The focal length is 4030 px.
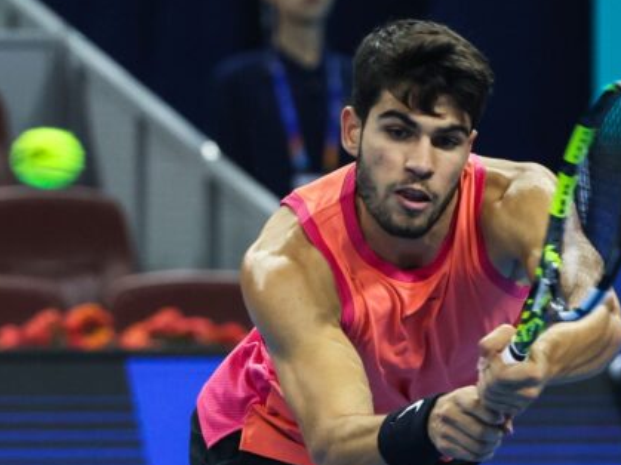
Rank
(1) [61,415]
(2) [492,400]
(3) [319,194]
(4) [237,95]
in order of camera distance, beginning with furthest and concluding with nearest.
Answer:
(4) [237,95] > (1) [61,415] > (3) [319,194] > (2) [492,400]

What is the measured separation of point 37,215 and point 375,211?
24.6ft

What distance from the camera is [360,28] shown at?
20923 mm

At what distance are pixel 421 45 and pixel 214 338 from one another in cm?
516

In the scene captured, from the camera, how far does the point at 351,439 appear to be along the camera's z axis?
804 cm

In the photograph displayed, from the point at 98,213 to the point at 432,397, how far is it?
8.29 metres

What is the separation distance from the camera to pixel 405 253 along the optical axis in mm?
8790

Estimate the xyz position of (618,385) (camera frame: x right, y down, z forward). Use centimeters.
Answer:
(96, 48, 1258)

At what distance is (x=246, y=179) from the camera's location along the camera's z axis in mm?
16499

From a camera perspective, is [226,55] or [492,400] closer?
[492,400]

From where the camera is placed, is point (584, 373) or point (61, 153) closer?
point (584, 373)

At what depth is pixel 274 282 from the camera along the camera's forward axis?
8.53 m

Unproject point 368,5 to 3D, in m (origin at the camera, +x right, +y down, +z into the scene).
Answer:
(0.30, -1.18, 20.95)

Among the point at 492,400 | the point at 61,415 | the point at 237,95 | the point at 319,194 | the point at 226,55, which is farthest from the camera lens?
the point at 226,55

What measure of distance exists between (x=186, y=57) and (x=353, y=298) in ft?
40.9

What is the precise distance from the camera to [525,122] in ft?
64.3

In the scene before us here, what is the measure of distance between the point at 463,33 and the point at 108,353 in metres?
6.85

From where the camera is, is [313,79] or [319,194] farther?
[313,79]

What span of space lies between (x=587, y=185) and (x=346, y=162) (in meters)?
8.25

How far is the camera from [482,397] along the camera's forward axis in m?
7.34

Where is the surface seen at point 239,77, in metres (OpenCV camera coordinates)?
(-0.28, -0.61, 15.80)

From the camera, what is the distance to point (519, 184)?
8.70 metres

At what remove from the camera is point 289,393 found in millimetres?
8422
